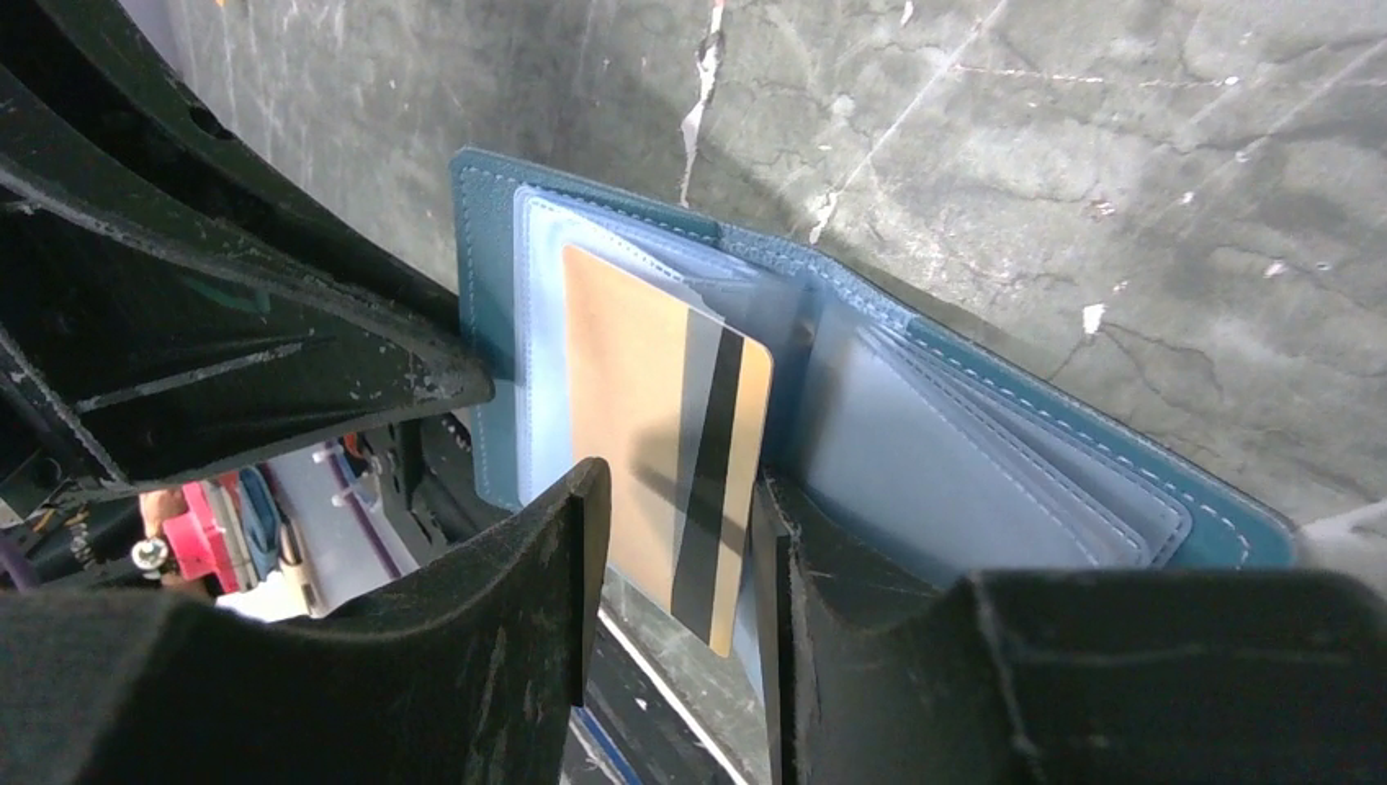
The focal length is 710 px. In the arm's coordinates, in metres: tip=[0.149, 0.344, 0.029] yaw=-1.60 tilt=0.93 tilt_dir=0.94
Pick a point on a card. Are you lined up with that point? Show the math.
Card: pixel (666, 368)
Where the gripper would land if lowered vertically: (679, 478)
Offset right in the picture ≈ 0.001 m
Offset up in the picture ≈ 0.026 m
Picture right, in the arm's axes = (cos(yaw), sin(yaw)) = (cos(-1.60), sin(-1.60)) = (-0.029, -1.000)
Picture up, in the arm's axes = (-sin(yaw), cos(yaw)) = (1.000, -0.029)
Move = offset right × picture right + offset up × picture up = 0.001 × (-0.029, -1.000) + 0.026 × (1.000, -0.029) = (0.026, -0.002) m
New position = tip + move = (0.149, 0.344) + (0.026, -0.002) = (0.175, 0.342) m
Distance to move = √(0.026² + (-0.002)²) = 0.026 m
Lined up (within 0.02 m)? 0.026 ≥ 0.02, so no
